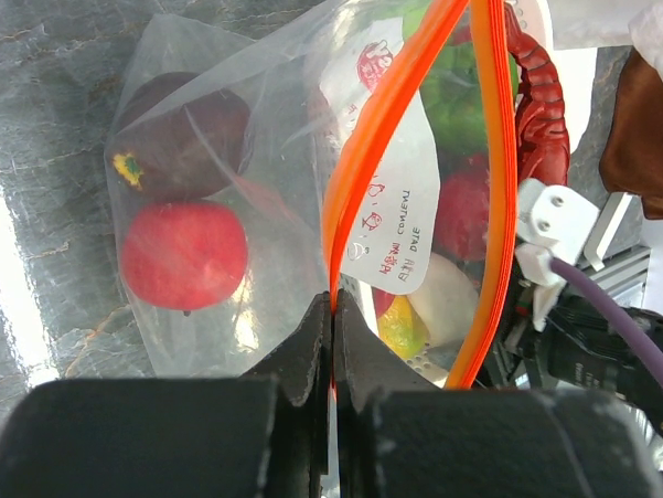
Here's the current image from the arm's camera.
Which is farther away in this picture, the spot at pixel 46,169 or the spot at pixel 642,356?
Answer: the spot at pixel 46,169
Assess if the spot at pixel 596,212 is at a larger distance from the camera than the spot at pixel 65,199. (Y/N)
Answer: N
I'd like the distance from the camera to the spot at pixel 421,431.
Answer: approximately 3.1 centimetres
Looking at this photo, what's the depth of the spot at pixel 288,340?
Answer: approximately 10.0 centimetres
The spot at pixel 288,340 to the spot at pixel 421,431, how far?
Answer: approximately 7.1 centimetres
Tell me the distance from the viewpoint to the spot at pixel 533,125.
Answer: approximately 33.1 centimetres
